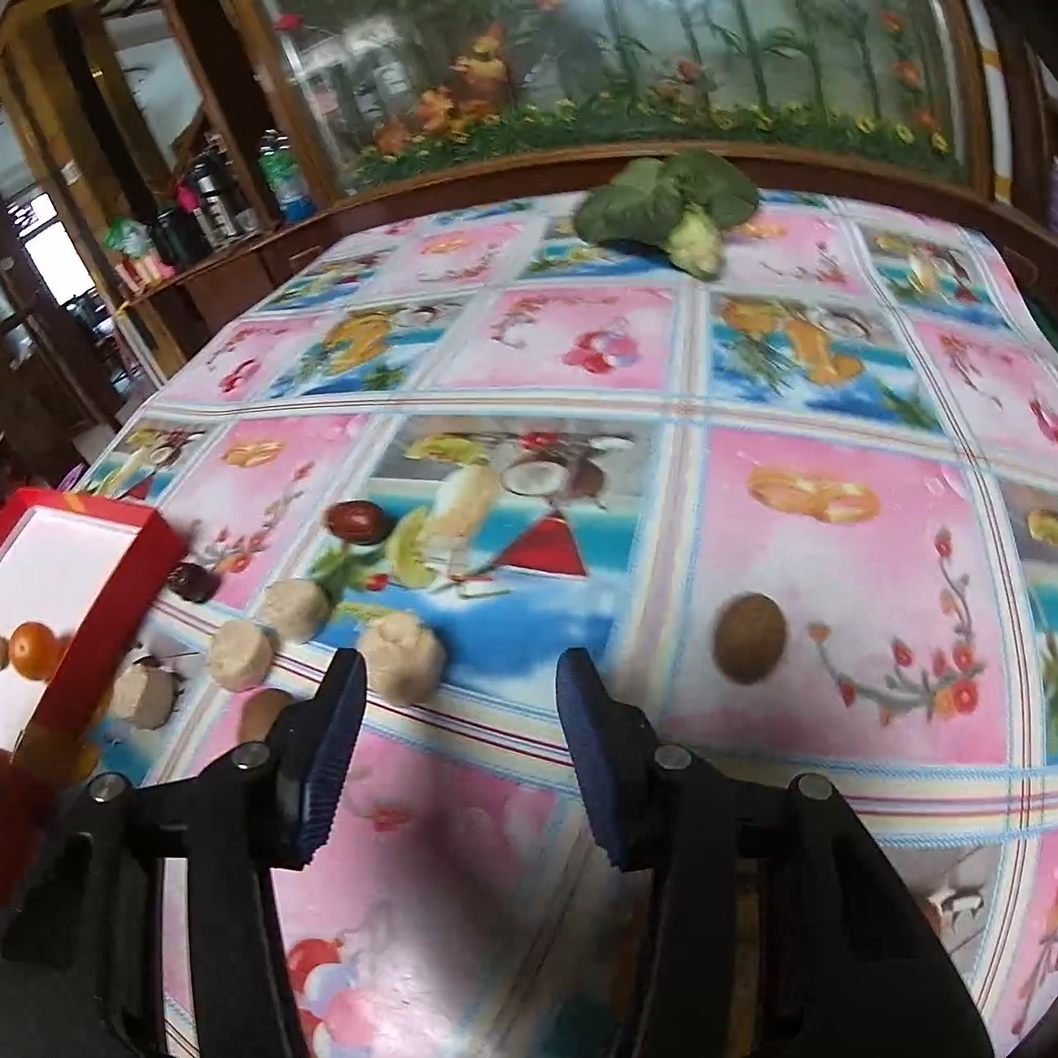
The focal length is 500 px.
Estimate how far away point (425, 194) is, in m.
1.02
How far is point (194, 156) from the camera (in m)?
1.26
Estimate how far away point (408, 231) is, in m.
0.47
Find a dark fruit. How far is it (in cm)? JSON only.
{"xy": [357, 519], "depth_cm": 18.6}
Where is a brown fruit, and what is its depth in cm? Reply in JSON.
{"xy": [41, 659], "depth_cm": 17.8}
